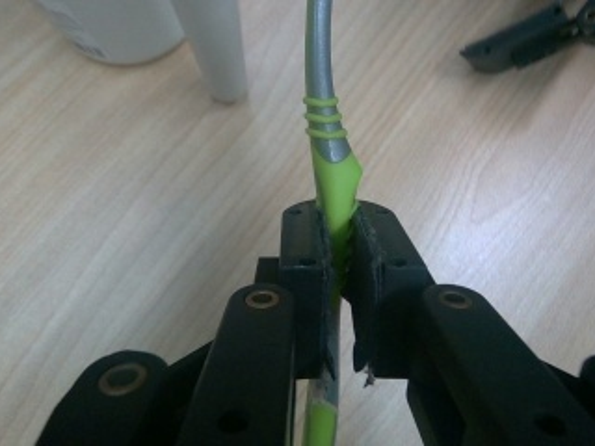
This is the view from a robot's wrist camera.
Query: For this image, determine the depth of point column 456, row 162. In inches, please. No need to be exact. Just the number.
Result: 7
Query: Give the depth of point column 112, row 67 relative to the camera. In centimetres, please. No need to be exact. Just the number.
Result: 19
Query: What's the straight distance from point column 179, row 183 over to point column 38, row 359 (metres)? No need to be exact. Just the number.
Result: 0.09
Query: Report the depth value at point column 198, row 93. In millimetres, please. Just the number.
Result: 187
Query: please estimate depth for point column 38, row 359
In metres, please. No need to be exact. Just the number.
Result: 0.17
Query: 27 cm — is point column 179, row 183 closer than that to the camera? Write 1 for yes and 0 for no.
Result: 1
